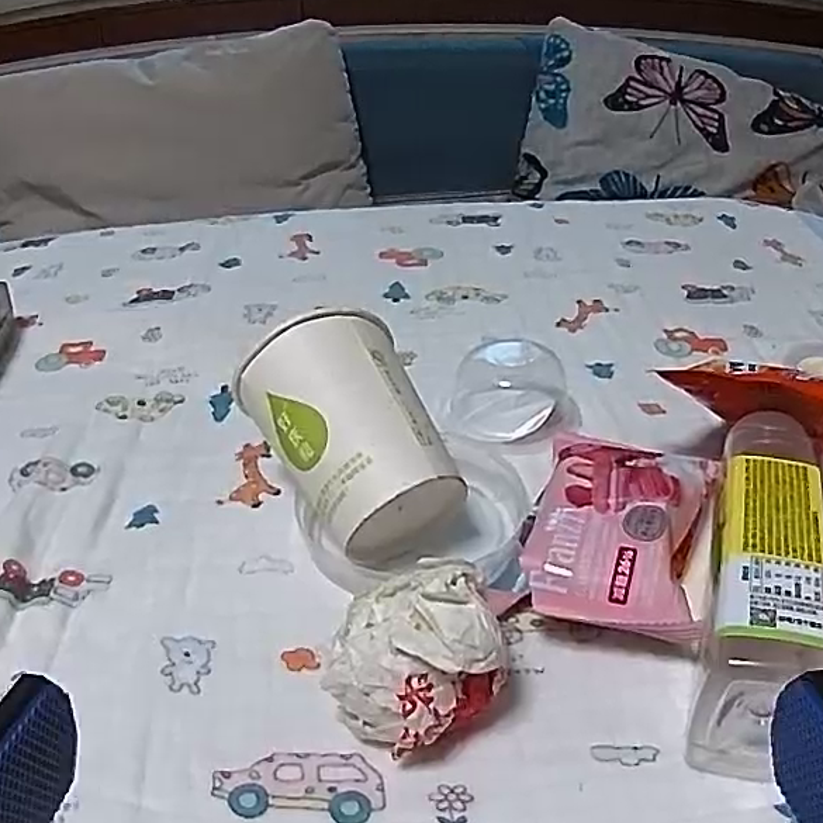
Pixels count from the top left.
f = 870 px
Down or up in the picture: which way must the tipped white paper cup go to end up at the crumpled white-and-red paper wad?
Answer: down
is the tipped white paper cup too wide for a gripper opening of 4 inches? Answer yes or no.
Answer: no
